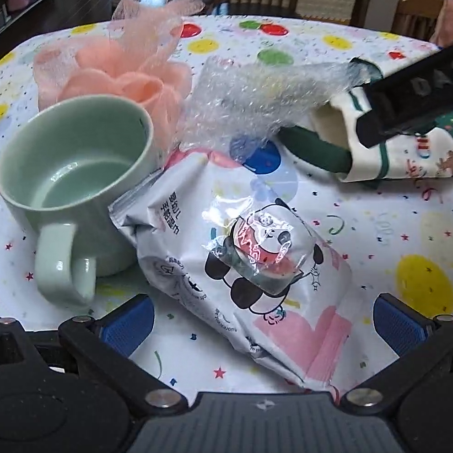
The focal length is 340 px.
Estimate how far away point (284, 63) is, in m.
0.360
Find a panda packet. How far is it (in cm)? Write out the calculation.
Location: (233, 254)
Edge pixels: (202, 319), (289, 207)
Size in the image = sqrt((289 - 202)**2 + (319 - 207)**2) = 142 px
Physical size ~ 6.8 cm
Depth = focal length * physical size / size in the image = 340 * 6.8 / 142 = 16.3 cm
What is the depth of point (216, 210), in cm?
16.1
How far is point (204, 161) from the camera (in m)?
0.165
